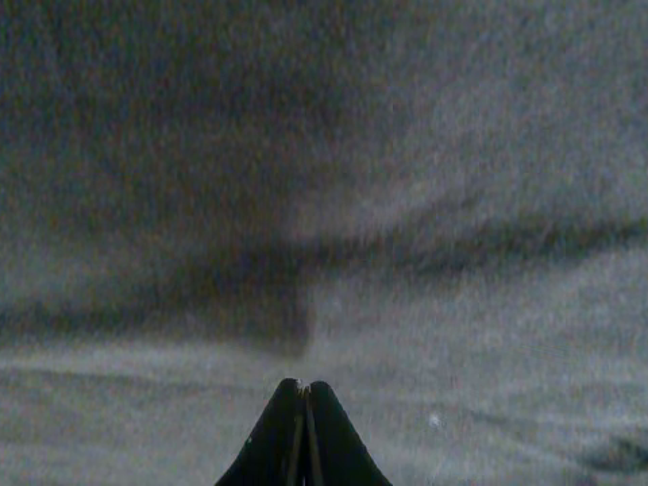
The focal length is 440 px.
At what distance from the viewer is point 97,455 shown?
15.3 cm

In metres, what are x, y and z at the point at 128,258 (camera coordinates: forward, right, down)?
(0.110, -0.050, 0.004)

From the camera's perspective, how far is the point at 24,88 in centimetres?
9.4

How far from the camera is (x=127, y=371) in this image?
130 millimetres

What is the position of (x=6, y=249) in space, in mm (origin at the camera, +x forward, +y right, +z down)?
(116, -88, 2)

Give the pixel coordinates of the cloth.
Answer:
[416,161]

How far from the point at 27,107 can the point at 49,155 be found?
0.038ft

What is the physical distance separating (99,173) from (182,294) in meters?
0.04

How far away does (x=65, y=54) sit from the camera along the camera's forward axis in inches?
3.52

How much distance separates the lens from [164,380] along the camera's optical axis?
12.9 centimetres

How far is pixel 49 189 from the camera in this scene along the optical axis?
10.5cm

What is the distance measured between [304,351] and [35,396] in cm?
10.1

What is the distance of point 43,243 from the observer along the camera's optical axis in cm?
11.3

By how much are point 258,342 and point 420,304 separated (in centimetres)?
4.4

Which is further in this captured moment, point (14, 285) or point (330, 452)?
point (14, 285)

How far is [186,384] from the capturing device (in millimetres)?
128

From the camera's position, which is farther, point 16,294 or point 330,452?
point 16,294

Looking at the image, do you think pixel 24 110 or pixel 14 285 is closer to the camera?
pixel 24 110
